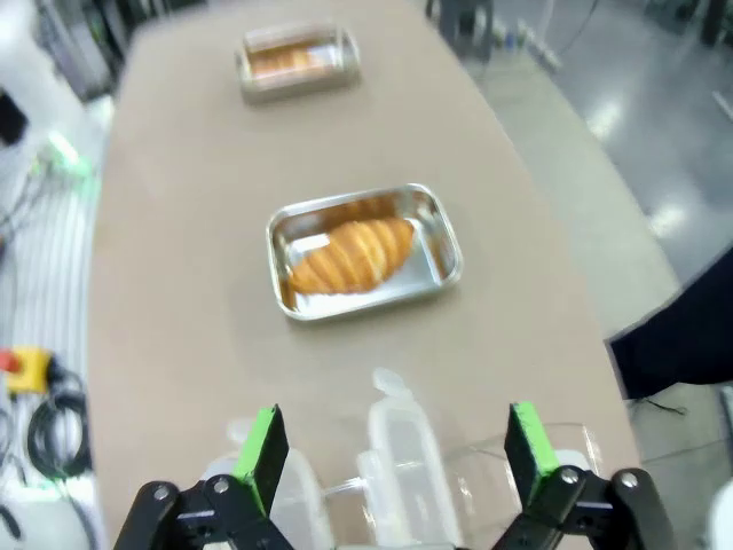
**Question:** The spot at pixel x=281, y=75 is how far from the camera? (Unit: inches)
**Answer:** 22.2 in

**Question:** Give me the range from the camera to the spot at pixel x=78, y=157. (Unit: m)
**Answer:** 0.723 m

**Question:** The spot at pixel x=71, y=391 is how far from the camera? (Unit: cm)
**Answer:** 52.7 cm

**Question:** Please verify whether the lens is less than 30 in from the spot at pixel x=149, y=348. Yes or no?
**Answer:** Yes

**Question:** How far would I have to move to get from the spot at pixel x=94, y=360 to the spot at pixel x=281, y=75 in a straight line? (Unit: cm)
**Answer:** 47.5 cm

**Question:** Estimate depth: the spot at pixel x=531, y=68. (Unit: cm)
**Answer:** 174.4 cm

